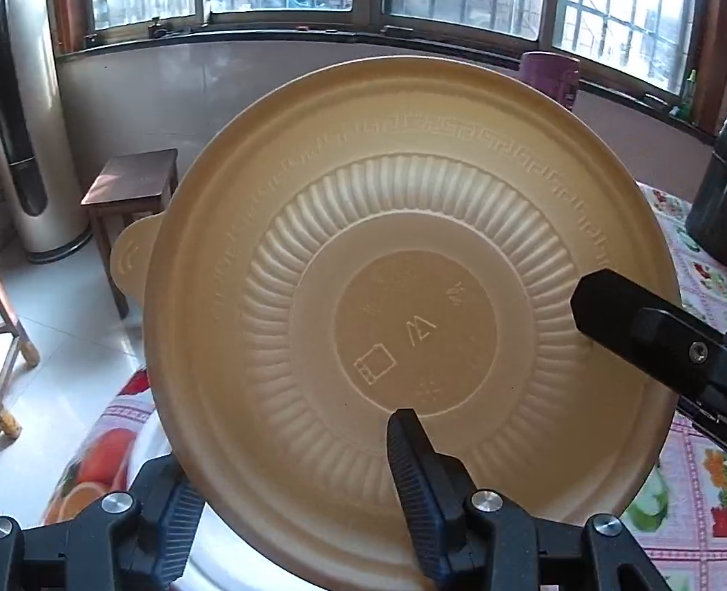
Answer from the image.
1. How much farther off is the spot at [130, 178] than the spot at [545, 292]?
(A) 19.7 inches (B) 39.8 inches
B
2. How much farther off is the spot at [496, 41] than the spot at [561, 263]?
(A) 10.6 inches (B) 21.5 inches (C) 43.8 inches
C
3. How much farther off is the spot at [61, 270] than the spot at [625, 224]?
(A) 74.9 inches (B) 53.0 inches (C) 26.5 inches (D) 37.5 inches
B
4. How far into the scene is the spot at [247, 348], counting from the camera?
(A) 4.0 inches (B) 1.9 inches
A
